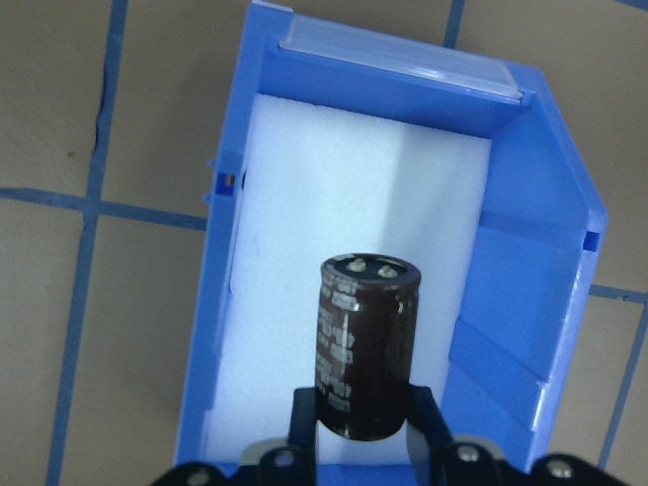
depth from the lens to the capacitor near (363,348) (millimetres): 144
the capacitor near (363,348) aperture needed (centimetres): 3.1
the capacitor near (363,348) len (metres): 0.060
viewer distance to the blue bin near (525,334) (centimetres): 30.3
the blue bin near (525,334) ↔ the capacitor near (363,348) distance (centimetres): 20.0
